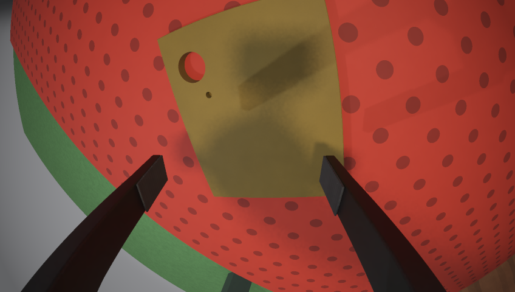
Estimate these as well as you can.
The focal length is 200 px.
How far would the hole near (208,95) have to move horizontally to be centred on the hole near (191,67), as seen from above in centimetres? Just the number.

3

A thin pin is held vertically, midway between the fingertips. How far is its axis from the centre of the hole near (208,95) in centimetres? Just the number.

5

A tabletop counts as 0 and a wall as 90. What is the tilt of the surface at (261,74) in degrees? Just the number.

0

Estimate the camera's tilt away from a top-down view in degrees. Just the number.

33

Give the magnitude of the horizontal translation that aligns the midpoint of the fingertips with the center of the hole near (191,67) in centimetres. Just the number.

8

